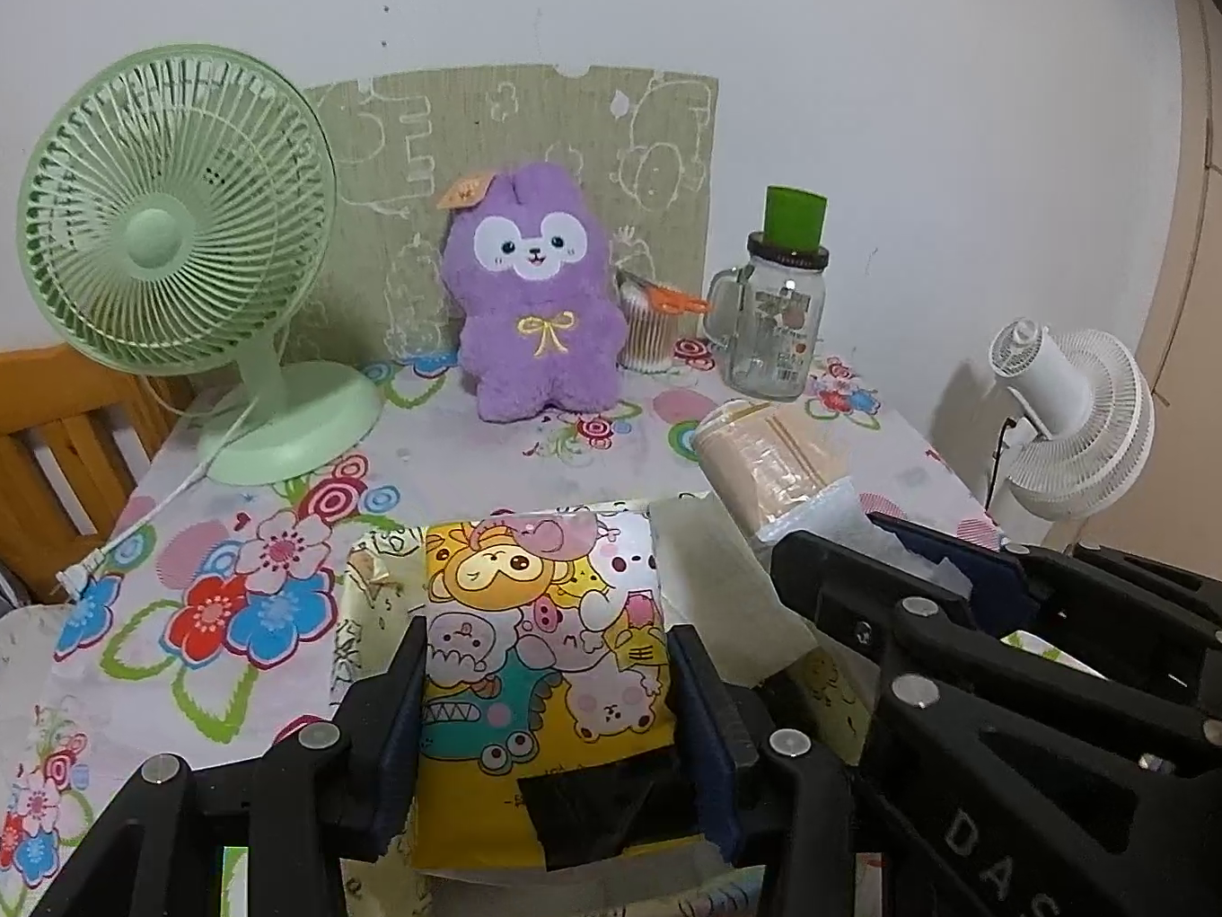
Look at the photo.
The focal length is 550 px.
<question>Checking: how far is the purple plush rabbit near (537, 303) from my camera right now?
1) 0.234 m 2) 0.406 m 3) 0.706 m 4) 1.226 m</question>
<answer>2) 0.406 m</answer>
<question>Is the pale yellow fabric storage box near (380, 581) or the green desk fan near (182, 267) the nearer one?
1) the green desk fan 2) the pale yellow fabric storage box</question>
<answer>2) the pale yellow fabric storage box</answer>
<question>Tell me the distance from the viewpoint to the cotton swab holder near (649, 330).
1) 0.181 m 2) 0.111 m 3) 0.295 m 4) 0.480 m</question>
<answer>4) 0.480 m</answer>
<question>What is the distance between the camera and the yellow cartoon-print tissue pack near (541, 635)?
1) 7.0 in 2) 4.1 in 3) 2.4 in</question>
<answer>2) 4.1 in</answer>
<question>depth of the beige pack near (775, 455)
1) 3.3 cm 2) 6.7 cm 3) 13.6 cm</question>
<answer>3) 13.6 cm</answer>
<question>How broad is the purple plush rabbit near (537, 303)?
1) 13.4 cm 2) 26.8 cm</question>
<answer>1) 13.4 cm</answer>
